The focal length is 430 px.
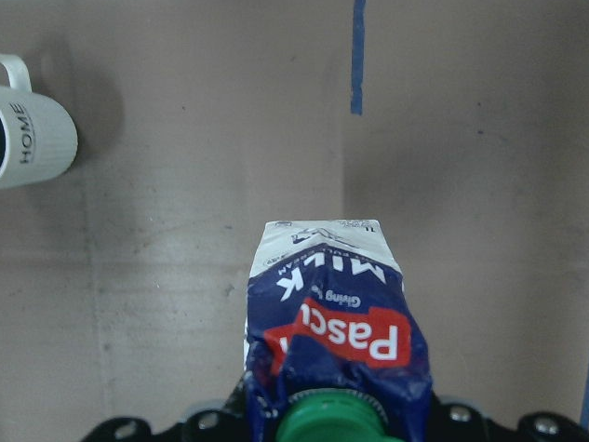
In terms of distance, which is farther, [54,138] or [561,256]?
[561,256]

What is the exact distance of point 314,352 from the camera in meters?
0.126

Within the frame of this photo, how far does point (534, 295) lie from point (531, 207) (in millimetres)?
87

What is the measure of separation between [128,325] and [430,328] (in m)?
0.297

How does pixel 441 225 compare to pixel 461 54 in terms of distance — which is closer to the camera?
pixel 461 54

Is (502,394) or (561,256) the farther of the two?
(502,394)

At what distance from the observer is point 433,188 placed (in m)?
0.392

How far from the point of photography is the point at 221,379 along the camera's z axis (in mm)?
438

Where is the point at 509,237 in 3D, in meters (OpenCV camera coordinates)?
(0.200, 0.016, 0.398)

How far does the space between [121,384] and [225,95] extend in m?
0.309

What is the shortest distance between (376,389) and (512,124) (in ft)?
1.095

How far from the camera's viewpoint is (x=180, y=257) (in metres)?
0.414

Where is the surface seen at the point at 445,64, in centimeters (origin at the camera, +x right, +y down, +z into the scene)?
(13.1, -13.6, 37.0)

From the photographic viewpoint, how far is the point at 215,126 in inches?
15.26

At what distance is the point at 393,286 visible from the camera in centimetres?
16.1

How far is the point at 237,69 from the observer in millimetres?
377

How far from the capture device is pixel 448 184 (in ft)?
1.281

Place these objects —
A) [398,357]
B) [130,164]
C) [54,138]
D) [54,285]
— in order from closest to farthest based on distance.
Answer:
[398,357] → [54,138] → [130,164] → [54,285]

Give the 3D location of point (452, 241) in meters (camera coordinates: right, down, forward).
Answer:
(0.148, 0.019, 0.401)

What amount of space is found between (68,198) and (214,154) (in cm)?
14.6

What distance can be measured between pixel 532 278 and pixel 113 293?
0.404m

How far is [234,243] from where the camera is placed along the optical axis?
409 mm

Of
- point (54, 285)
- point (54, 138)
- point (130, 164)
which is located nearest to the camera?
point (54, 138)
